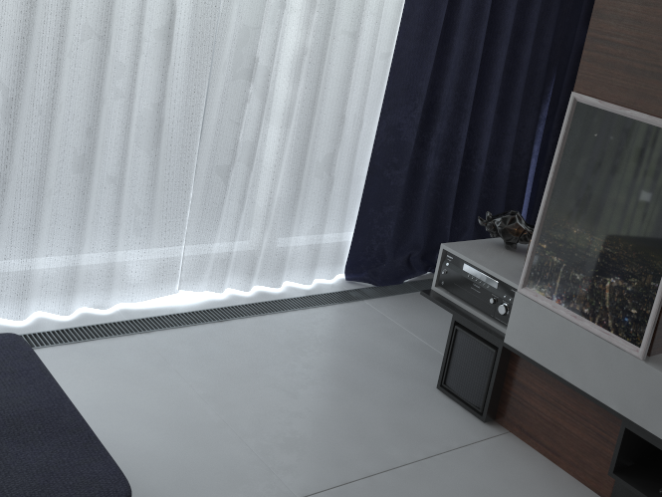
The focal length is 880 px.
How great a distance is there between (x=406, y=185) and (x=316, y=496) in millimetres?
1964

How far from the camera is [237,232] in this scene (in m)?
3.70

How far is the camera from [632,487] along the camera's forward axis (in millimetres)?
2718

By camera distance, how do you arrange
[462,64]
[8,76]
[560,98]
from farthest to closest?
[560,98]
[462,64]
[8,76]

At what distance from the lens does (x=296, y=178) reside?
379cm

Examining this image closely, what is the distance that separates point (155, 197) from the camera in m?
3.39

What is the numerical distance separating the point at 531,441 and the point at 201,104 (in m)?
1.72

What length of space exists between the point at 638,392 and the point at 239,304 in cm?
170

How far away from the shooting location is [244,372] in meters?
3.22

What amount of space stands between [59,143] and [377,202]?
1.55 m

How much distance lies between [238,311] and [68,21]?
4.47ft

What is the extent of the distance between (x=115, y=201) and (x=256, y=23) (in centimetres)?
86

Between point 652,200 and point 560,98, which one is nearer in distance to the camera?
point 652,200

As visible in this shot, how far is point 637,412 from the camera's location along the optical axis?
2.68 meters

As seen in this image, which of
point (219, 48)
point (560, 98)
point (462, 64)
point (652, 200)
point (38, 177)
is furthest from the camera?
point (560, 98)

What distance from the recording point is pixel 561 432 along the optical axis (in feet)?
9.77

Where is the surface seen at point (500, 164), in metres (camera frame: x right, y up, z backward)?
(0.88, 0.43, -4.52)

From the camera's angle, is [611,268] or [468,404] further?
[468,404]

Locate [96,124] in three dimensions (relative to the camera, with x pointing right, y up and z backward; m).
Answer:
(-0.83, 0.44, -3.11)

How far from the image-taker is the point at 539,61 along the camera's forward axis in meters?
4.43

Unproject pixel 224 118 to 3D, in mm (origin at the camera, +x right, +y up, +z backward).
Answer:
(-425, 518, -3483)

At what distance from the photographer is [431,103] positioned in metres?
4.12
